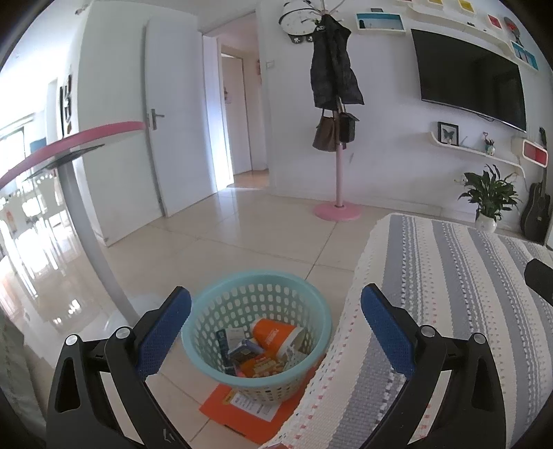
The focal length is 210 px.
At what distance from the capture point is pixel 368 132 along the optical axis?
143.9 cm

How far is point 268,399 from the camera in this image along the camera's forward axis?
1.118 feet

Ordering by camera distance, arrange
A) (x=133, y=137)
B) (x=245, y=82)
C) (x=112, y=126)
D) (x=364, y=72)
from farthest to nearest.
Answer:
(x=245, y=82)
(x=133, y=137)
(x=364, y=72)
(x=112, y=126)

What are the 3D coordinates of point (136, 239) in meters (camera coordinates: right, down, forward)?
(-1.133, 0.091, 1.454)

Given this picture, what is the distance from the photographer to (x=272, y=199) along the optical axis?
200.4 centimetres

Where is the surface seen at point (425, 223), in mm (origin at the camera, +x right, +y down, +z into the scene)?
(401, -12, 475)

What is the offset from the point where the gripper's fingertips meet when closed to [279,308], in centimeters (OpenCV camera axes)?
(0.7, 16.1, 36.1)

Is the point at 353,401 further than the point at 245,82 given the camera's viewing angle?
No

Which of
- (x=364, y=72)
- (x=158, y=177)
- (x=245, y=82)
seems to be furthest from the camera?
(x=245, y=82)

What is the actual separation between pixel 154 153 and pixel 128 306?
57.13 inches

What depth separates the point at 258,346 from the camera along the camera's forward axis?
0.391 meters

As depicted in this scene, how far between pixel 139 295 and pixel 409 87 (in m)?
2.198

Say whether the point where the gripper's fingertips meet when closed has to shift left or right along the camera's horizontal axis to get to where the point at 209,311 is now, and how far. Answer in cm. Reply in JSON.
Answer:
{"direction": "left", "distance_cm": 14.5}

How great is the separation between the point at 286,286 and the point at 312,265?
605mm

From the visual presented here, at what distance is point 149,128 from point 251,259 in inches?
57.49

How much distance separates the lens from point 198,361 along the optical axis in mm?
272

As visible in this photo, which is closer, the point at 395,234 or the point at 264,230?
the point at 395,234

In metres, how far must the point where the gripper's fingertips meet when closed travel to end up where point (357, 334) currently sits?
0.180

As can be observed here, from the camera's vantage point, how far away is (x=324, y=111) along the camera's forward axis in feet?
4.309

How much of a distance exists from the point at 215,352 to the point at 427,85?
187.8 centimetres

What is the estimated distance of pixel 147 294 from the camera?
87.8 centimetres

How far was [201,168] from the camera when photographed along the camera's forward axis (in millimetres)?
2137

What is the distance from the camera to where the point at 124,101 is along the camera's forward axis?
3.955 feet

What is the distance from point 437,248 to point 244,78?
11.982 feet

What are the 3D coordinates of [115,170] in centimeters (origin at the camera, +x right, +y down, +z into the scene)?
(-131.9, -46.7, 132.9)

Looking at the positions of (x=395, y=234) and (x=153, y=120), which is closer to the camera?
(x=395, y=234)

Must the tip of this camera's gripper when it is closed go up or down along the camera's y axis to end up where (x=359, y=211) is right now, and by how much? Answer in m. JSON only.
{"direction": "up", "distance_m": 0.160}
